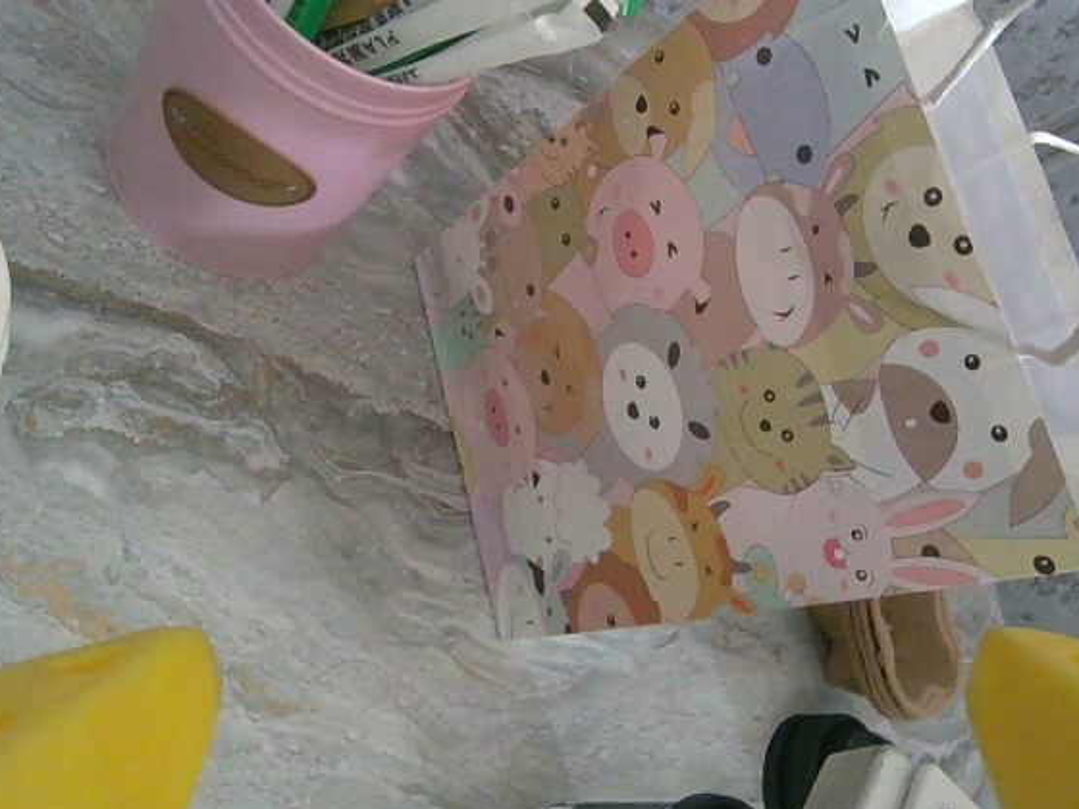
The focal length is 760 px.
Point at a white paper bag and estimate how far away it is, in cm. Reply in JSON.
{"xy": [765, 309], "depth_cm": 25.7}
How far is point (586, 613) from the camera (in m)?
0.33
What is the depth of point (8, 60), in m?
0.31
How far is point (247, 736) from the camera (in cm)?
29.8
